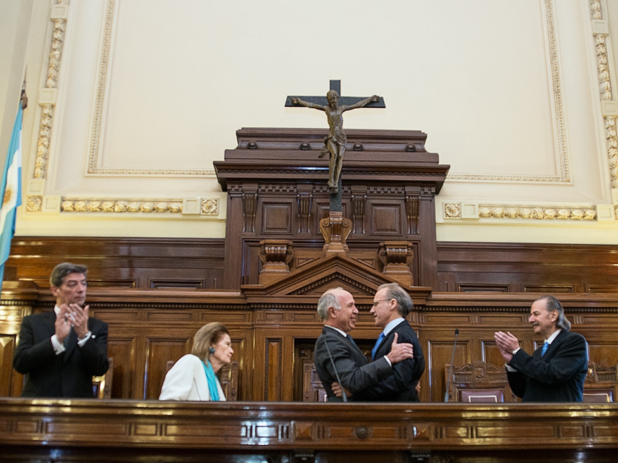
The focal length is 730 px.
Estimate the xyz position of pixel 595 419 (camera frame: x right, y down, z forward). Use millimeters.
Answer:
(1368, 897, 3468)

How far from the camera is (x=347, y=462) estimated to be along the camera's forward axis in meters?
3.42

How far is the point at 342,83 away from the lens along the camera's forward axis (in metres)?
8.85

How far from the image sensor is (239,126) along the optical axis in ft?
28.3

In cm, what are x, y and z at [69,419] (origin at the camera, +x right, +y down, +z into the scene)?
(-111, 87, 338)

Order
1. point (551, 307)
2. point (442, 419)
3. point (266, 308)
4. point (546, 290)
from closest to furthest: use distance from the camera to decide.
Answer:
point (442, 419) < point (551, 307) < point (266, 308) < point (546, 290)

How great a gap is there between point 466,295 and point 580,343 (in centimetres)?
221

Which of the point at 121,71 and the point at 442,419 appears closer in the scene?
the point at 442,419

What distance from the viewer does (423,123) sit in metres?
8.71

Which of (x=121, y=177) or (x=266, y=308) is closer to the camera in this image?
(x=266, y=308)

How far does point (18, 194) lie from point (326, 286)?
9.96ft

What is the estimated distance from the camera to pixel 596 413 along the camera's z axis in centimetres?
346

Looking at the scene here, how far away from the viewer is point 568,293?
6848 mm

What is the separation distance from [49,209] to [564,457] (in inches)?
253

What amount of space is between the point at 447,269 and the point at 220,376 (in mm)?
3245

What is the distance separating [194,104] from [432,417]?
6141mm

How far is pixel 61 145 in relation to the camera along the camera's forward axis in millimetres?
8533

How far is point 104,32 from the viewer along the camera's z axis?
29.3ft

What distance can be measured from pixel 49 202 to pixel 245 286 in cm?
334

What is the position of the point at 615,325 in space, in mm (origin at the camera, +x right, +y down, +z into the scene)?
(2726, 836, 6452)

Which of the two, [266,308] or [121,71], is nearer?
[266,308]

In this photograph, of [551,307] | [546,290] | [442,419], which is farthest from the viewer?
[546,290]

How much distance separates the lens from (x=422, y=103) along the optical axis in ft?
28.8
